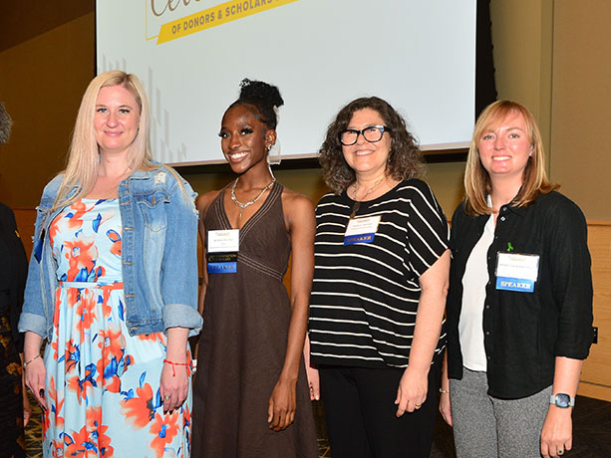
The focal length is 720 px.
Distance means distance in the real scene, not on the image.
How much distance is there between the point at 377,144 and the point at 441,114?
2636mm

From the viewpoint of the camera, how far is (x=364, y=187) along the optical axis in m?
2.05

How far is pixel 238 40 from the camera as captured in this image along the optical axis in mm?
5673

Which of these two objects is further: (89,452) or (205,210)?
(205,210)

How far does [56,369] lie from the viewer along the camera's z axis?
177 cm

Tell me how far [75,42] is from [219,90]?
13.8 feet

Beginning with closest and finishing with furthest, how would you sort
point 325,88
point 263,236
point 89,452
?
point 89,452 < point 263,236 < point 325,88

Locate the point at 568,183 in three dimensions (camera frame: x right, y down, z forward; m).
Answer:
(1.62, -0.28, 4.57)

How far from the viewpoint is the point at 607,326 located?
14.6ft

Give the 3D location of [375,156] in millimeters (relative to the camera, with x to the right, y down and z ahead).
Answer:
(189, -197, 1995)

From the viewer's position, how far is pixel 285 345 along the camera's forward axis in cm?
203

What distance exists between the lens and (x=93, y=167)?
1835mm

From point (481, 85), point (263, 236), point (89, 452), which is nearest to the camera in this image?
point (89, 452)

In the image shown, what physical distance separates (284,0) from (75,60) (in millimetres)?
4803

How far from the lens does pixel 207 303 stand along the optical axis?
2.06 m

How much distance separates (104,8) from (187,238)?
20.0 ft

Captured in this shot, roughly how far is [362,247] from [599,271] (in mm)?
3019

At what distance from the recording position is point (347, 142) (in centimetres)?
202

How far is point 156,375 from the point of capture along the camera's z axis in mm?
1748

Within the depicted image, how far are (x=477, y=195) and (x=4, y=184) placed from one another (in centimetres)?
1039

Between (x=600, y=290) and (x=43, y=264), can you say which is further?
(x=600, y=290)

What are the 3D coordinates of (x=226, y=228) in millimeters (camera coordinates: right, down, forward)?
(-231, -1, 2085)

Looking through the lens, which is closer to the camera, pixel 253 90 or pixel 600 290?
pixel 253 90
